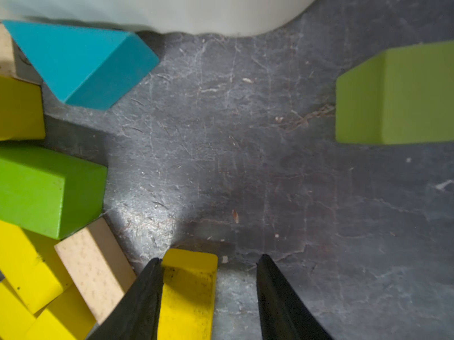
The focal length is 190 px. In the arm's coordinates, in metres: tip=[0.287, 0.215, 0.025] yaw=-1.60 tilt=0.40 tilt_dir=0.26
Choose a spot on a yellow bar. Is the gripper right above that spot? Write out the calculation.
Yellow bar: at (190, 294)
Spot straight below the gripper: (208, 271)
Offset right in the image ≈ -0.010 m
Offset up in the image ≈ -0.012 m
Image right, in the arm's axes = (cos(yaw), sin(yaw)) = (cos(-1.60), sin(-1.60)) = (-0.029, -1.000)
Image up, in the arm's axes = (-sin(yaw), cos(yaw)) = (1.000, -0.029)
Move = offset right * image right + offset up * image up = -0.010 * (-0.029, -1.000) + (-0.012) * (1.000, -0.029) = (-0.012, 0.010) m
New position = tip + move = (0.287, 0.215) + (-0.012, 0.010) = (0.275, 0.225) m
Length of the move = sqrt((-0.012)^2 + 0.010^2) = 0.016 m
Lined up (within 0.02 m)? 0.016 < 0.02, so yes
